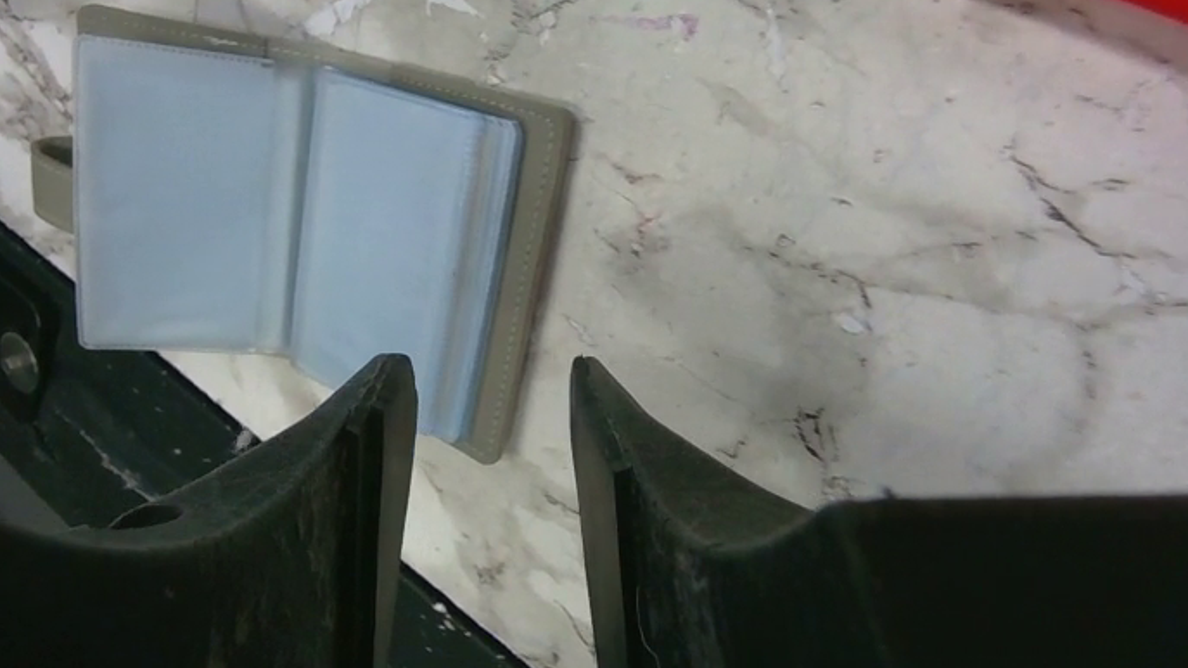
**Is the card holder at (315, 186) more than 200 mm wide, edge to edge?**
no

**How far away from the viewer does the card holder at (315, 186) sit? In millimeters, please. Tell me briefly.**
Depth: 222 mm.

